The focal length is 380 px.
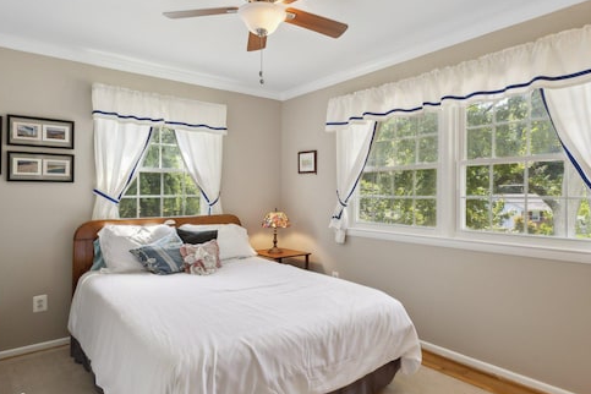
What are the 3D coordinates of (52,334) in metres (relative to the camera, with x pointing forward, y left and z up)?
(3.24, 2.06, -1.17)

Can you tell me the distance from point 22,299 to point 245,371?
2.45 meters

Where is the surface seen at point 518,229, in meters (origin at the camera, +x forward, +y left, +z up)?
(2.69, -1.58, -0.23)

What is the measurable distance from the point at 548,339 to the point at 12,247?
157 inches

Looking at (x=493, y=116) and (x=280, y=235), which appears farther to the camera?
(x=280, y=235)

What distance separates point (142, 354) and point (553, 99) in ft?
9.09

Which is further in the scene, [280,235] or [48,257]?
[280,235]

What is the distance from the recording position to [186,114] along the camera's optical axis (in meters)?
3.90

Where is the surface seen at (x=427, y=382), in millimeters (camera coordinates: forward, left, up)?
(2652, -922, -1291)

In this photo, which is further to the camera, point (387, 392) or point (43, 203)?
point (43, 203)

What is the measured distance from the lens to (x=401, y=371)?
2.45m

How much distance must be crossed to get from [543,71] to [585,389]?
1988 millimetres

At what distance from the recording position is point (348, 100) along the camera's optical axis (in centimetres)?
375

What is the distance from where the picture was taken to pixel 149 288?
256 cm

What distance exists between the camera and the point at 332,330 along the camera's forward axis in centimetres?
203

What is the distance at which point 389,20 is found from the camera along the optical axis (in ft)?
9.03

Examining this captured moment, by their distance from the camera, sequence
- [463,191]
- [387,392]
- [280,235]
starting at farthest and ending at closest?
[280,235] > [463,191] > [387,392]

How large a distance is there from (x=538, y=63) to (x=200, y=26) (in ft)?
7.70

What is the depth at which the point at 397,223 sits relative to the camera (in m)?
3.49

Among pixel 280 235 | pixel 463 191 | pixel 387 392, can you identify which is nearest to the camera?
pixel 387 392

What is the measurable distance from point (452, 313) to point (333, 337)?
1431mm

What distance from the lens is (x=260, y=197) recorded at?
14.9ft

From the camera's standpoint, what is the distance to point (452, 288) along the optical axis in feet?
9.82
